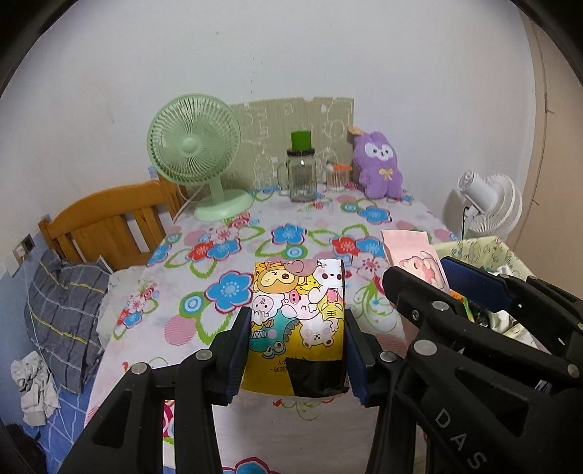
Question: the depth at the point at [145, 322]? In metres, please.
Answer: 0.299 m

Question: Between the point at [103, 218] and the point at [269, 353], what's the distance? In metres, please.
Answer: 0.939 m

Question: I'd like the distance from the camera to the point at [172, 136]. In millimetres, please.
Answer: 367 mm

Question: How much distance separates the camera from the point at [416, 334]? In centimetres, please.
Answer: 9.7 cm

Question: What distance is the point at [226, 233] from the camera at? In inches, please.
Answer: 19.5 in

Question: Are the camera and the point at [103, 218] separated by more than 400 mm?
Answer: Yes

